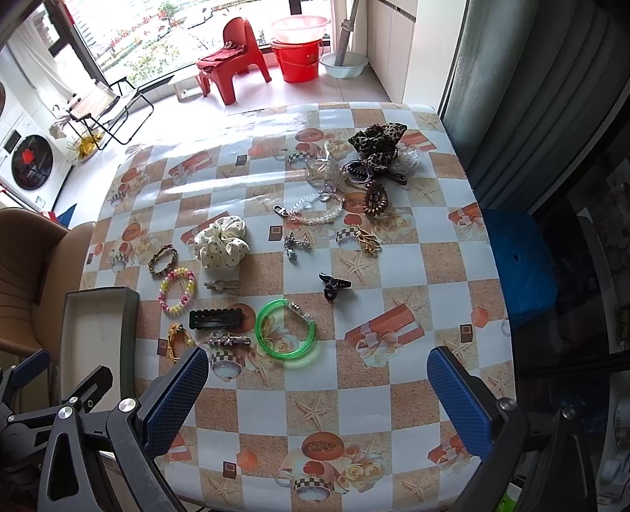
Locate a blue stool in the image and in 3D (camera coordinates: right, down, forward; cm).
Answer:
[522,262], at (49.2, 0.4, 47.3)

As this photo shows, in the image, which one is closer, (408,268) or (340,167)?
(408,268)

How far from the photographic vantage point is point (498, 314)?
310 mm

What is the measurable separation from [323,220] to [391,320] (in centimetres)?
17.7

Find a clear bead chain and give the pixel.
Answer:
(315, 211)

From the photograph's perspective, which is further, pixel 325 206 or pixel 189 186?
pixel 189 186

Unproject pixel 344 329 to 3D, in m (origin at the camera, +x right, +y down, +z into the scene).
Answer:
(0.038, 0.095, 0.326)

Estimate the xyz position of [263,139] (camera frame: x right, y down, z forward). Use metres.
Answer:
(-0.101, -0.231, 0.471)

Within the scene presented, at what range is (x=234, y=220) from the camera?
38.5 centimetres

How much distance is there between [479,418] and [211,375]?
0.337m

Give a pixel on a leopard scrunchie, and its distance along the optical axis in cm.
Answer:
(376, 145), 39.8 cm

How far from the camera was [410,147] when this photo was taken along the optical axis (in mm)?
441

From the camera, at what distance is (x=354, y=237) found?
0.377 m

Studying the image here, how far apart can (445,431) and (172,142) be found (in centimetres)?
75.5

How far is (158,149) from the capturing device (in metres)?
0.505

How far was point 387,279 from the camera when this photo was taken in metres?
0.348

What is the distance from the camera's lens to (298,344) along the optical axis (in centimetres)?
32.3

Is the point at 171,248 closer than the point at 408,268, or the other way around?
the point at 408,268

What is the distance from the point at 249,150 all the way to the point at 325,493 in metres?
0.577

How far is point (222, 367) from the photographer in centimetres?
31.4
